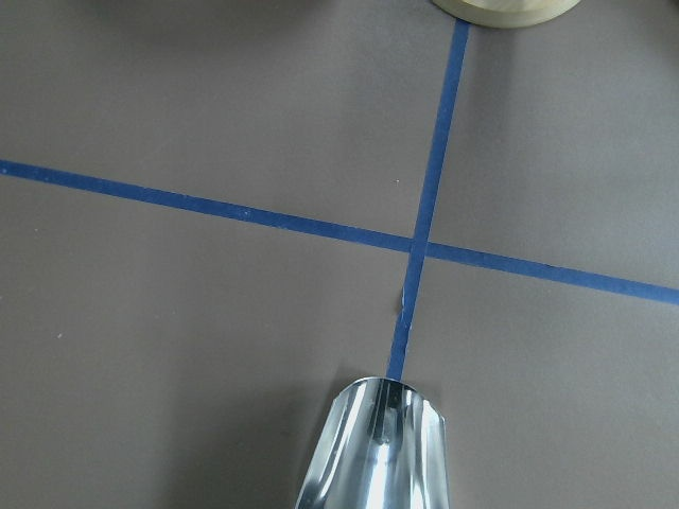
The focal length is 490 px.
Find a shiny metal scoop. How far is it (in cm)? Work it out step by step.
Pixel: (378, 458)
Endpoints: (318, 443), (445, 443)
Size in pixels = 445 - 318 = 127 px
Real size: about 8.2 cm
Distance from the camera = focal length * real size / size in pixels = 490 * 8.2 / 127 = 31.6 cm
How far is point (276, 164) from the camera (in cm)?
33.4
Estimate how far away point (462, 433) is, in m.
0.324
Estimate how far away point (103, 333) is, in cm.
33.0
